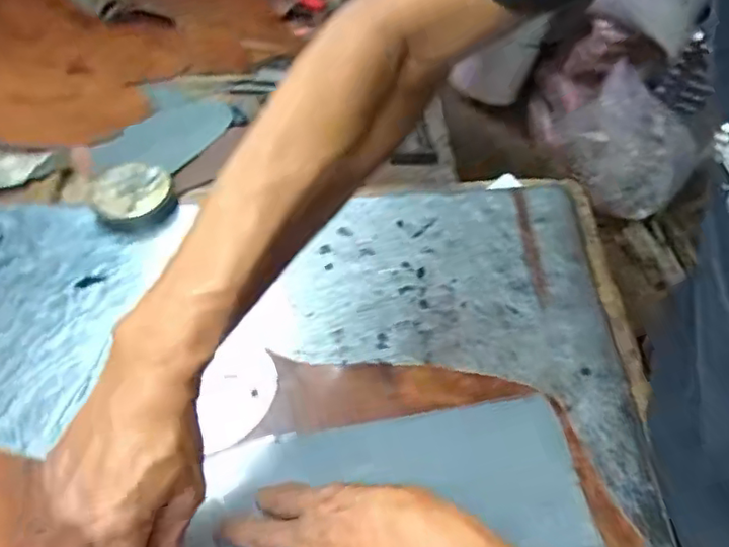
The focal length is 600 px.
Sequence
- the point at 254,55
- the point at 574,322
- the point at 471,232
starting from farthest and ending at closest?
the point at 254,55
the point at 471,232
the point at 574,322

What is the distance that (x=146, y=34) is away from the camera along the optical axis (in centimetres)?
85.8

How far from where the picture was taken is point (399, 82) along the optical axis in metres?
0.331

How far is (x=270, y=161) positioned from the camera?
13.04 inches

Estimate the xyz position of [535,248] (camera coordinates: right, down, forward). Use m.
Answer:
(0.154, -0.022, 0.543)

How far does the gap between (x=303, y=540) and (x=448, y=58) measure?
269mm

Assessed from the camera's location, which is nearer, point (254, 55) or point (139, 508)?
point (139, 508)

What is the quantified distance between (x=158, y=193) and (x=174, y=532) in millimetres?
339

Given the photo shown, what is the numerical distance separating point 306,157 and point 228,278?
0.078 meters

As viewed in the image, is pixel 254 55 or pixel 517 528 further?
pixel 254 55

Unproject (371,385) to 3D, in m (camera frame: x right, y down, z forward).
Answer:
(0.005, 0.086, 0.465)

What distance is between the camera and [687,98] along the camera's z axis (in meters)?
1.602

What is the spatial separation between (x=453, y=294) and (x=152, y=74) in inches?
21.45

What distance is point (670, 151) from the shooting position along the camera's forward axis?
5.222 ft

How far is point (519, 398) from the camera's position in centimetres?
45.2

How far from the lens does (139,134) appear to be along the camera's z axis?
2.325 feet

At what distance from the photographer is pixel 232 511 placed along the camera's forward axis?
403 millimetres

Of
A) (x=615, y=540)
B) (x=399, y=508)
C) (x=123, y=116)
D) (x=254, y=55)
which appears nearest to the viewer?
(x=399, y=508)

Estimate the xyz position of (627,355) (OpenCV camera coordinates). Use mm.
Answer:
(206, 64, 472)

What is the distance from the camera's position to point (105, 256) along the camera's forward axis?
557 millimetres

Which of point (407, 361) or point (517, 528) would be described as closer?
point (517, 528)

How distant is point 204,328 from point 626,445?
0.303 metres

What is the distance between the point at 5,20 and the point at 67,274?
23.02 inches
